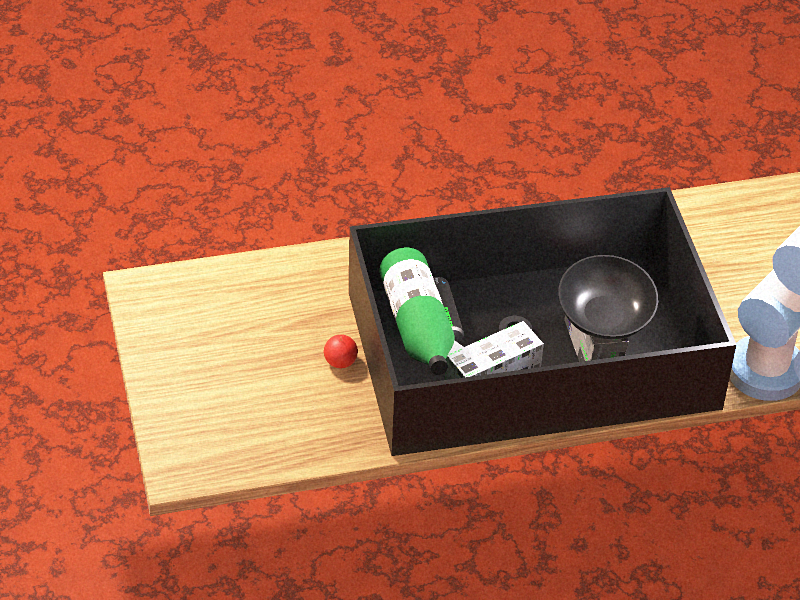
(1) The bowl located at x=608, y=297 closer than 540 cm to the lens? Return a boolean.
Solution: true
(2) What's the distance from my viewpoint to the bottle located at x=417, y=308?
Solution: 376 cm
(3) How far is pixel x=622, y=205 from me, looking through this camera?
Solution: 399 cm
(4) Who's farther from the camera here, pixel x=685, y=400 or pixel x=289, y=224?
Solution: pixel x=289, y=224
